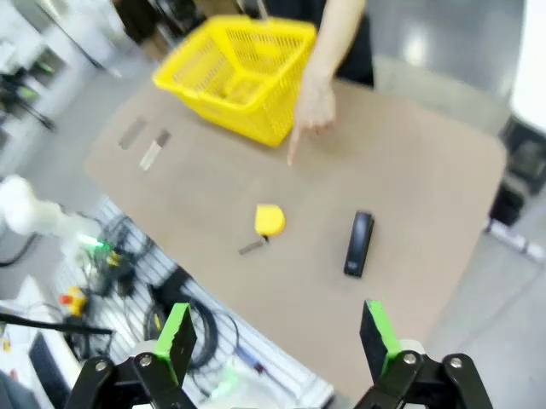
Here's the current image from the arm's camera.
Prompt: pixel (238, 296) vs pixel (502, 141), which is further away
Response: pixel (502, 141)

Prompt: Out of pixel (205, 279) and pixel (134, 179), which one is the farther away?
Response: pixel (134, 179)

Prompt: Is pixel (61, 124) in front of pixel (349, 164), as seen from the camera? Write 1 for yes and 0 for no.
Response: 0

